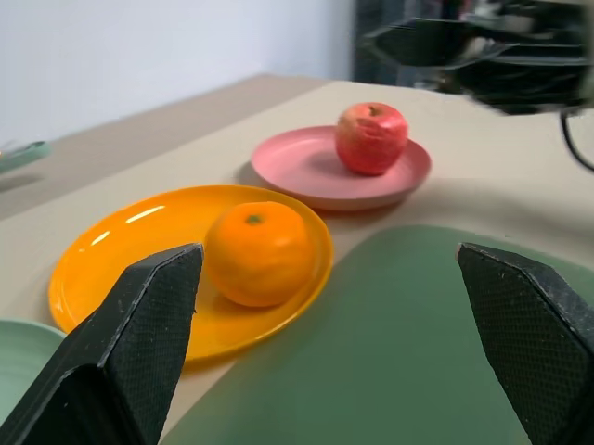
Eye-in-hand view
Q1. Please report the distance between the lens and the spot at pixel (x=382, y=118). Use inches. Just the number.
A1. 14

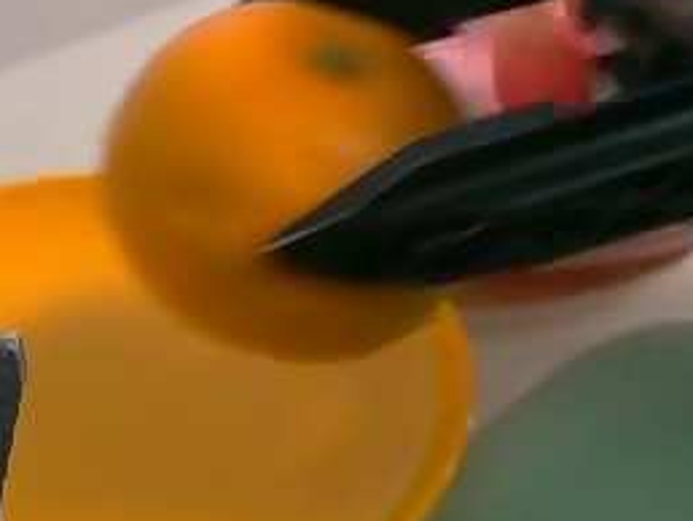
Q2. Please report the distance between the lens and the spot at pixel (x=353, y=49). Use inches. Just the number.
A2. 8

